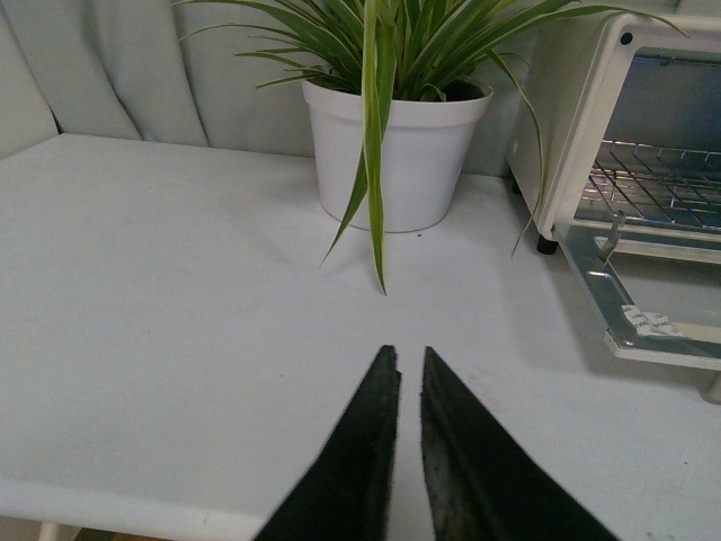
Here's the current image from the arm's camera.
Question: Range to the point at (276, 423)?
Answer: 0.259 m

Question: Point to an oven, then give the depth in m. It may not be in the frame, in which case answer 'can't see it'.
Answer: (587, 124), 0.345 m

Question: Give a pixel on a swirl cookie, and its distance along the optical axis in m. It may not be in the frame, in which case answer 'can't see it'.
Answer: can't see it

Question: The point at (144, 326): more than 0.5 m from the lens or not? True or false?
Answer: false

